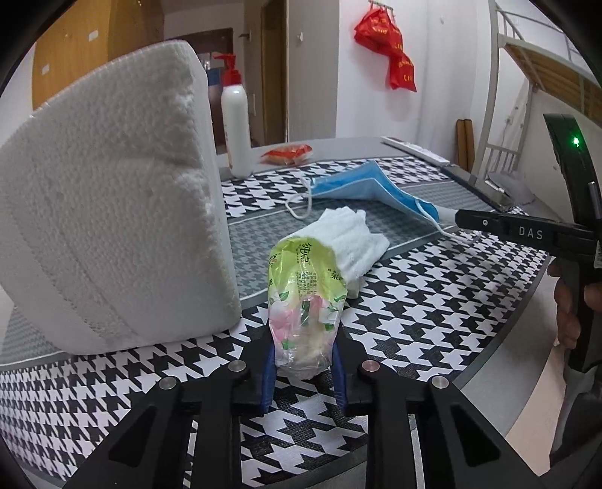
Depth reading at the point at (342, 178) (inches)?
10.2 inches
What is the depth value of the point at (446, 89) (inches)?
49.8 inches
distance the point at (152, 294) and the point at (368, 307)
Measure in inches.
5.6 inches
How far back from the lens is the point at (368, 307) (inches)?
6.4 inches
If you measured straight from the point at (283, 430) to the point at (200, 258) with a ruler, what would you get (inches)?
4.0 inches
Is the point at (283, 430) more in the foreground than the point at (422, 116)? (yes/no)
yes
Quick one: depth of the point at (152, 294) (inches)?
4.1 inches
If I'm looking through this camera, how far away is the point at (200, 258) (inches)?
4.0 inches
